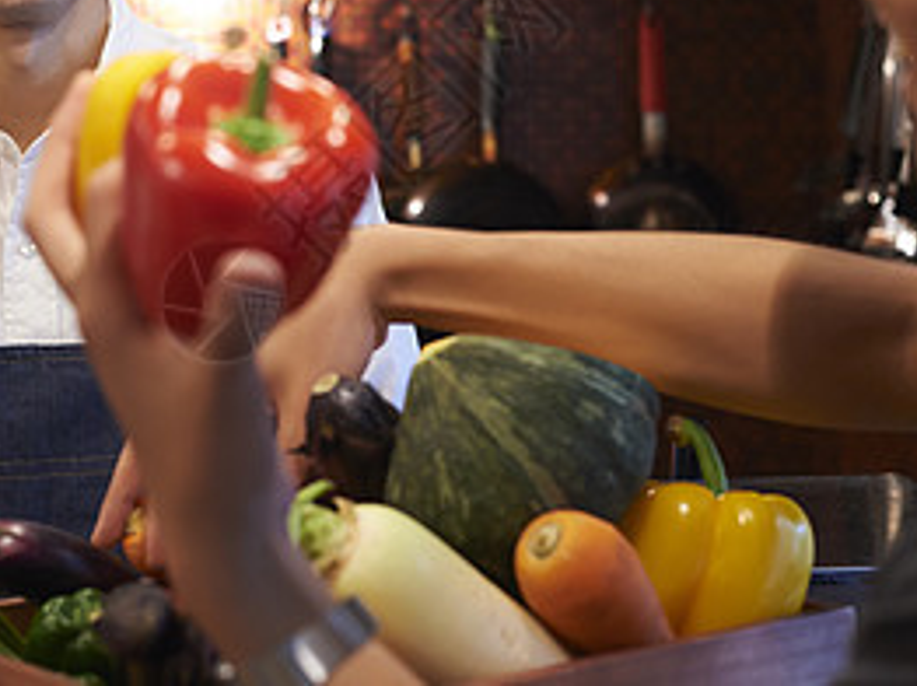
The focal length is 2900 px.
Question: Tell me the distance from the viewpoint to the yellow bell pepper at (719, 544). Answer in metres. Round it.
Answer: The yellow bell pepper at (719, 544) sits about 1.67 metres away.

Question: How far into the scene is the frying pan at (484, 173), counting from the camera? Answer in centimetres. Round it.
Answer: It's 400 centimetres away.

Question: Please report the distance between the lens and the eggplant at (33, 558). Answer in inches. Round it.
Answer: Roughly 64 inches.

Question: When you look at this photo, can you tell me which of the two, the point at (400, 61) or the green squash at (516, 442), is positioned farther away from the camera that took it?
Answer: I think the point at (400, 61).

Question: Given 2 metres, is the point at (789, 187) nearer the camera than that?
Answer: nope

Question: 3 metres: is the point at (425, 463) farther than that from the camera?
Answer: nope

